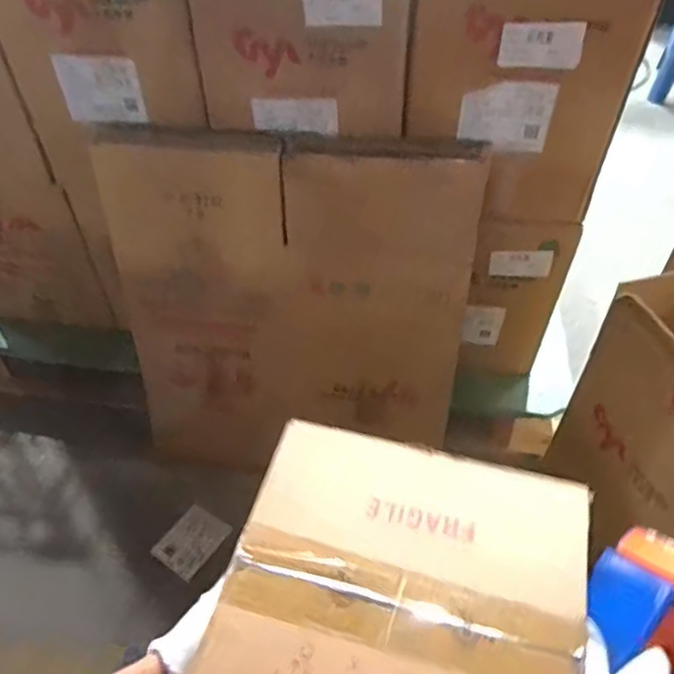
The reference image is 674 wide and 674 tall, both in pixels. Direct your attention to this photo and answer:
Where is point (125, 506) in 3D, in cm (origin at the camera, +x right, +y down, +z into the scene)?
(-32.8, 26.3, 91.8)

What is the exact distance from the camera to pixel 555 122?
2.167 feet

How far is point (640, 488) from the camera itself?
0.700 metres

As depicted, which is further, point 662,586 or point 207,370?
point 207,370

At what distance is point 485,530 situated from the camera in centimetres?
41.5

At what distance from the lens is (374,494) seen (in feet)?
1.417

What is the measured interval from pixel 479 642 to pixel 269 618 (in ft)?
0.432

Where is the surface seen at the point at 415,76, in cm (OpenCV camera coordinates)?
(8.5, -28.4, 64.5)

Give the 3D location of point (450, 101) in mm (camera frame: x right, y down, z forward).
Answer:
(126, -263, 659)

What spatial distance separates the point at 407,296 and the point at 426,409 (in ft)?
0.616

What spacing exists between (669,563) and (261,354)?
561mm

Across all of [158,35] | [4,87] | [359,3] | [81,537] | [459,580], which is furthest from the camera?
[81,537]

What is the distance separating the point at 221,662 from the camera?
0.359 m

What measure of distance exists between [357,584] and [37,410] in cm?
87.2

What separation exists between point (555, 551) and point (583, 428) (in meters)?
0.430

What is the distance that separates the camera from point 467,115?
26.18 inches

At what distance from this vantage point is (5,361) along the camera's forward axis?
1045mm

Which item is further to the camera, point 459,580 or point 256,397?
point 256,397

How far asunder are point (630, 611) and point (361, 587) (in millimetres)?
205

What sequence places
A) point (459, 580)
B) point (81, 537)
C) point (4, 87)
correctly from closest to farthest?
point (459, 580)
point (4, 87)
point (81, 537)

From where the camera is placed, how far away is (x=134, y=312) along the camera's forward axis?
85.9cm

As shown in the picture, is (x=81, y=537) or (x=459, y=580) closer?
(x=459, y=580)

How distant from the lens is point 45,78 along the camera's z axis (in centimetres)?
72.2
